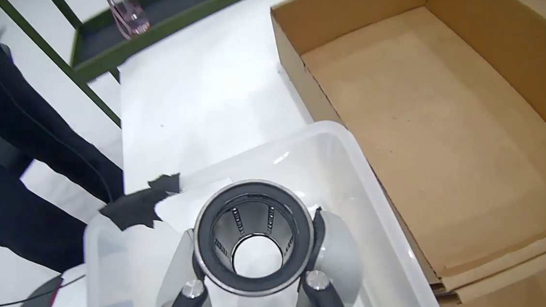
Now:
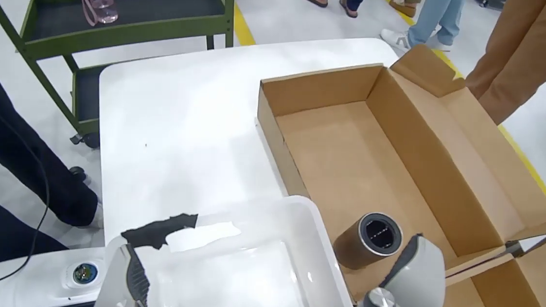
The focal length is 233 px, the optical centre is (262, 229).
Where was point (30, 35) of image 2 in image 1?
[78, 62]
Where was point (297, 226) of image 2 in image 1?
[335, 178]
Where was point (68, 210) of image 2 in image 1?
hidden
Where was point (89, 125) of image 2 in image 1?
hidden
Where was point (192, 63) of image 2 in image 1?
[204, 29]
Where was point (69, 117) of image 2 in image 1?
hidden
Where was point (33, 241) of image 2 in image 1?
hidden
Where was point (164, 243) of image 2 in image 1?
[156, 218]
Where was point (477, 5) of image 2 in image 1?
out of view
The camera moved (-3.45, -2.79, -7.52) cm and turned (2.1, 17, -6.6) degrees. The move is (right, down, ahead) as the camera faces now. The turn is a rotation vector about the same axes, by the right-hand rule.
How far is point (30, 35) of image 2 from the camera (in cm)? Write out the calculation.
In image 1: (78, 62)
Lens distortion: too large to triangulate
Estimated depth ~ 63.1 cm
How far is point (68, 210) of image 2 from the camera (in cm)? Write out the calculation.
In image 1: hidden, so can't triangulate
Estimated depth ~ 77.2 cm
